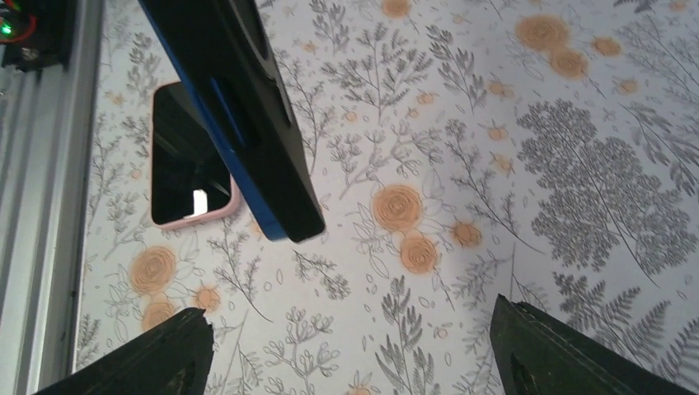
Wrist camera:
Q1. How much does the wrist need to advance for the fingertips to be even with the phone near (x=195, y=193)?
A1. approx. 19.2 centimeters

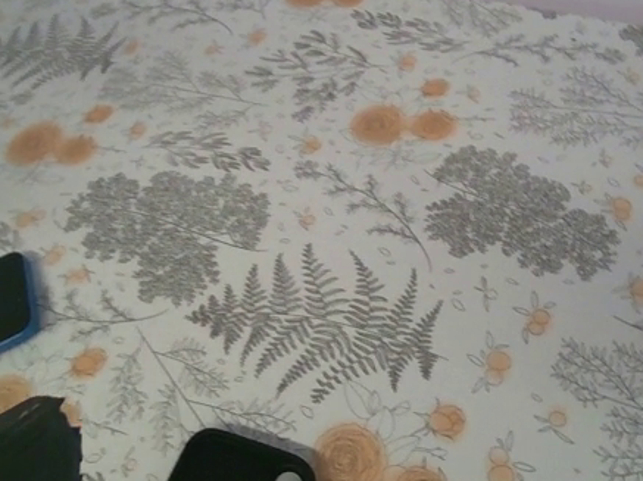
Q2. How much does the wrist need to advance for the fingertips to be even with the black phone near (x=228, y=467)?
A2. approx. 16.9 centimeters

